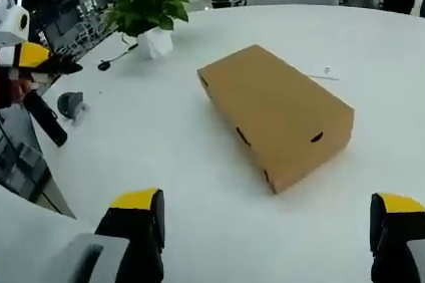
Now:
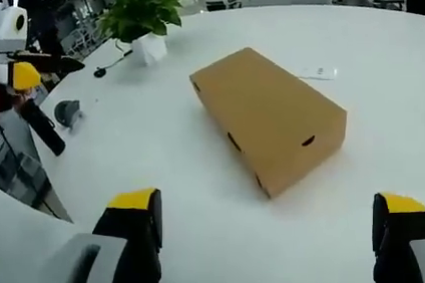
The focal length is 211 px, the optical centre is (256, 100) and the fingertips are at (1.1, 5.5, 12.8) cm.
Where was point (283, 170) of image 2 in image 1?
[291, 165]
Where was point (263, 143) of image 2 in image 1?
[272, 138]
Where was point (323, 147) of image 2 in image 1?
[330, 144]
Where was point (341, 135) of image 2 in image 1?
[347, 133]
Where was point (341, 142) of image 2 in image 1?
[347, 140]
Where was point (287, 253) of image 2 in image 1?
[290, 249]
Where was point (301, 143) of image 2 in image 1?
[310, 138]
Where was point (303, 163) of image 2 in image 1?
[310, 159]
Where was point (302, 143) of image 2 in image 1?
[311, 139]
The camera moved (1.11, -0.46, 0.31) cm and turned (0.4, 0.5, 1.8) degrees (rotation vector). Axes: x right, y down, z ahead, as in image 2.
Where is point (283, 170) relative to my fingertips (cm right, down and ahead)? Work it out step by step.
Match in image 1: (291, 165)
Lens distortion: small
Without the rotation = (291, 165) rotated by (-0.4, -0.5, -1.8) degrees = (291, 165)
Disparity in x = 291 - 283 = 8 px, too small to triangulate
Estimated depth ≈ 26.3 cm
Right of the camera ≈ 3.5 cm
Down from the camera ≈ 9.1 cm
Offset = (right, down, depth) - fingertips = (3.5, 9.1, 26.3) - (1.1, 5.5, 12.8) = (2.4, 3.6, 13.5) cm
Between the fingers? no
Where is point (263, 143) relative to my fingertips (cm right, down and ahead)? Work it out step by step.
Match in image 1: (272, 138)
Lens distortion: small
Without the rotation = (272, 138) rotated by (-0.4, -0.5, -1.8) degrees = (271, 139)
Disparity in x = 271 - 263 = 8 px, too small to triangulate
Estimated depth ≈ 27.4 cm
Right of the camera = (x - centre x) · depth / focal length = (263 - 256) · 27.4 / 211 = 0.9 cm
Down from the camera = (y - centre y) · depth / focal length = (143 - 100) · 27.4 / 211 = 5.6 cm
Offset = (right, down, depth) - fingertips = (0.9, 5.6, 27.4) - (1.1, 5.5, 12.8) = (-0.2, 0.1, 14.6) cm
Between the fingers? no
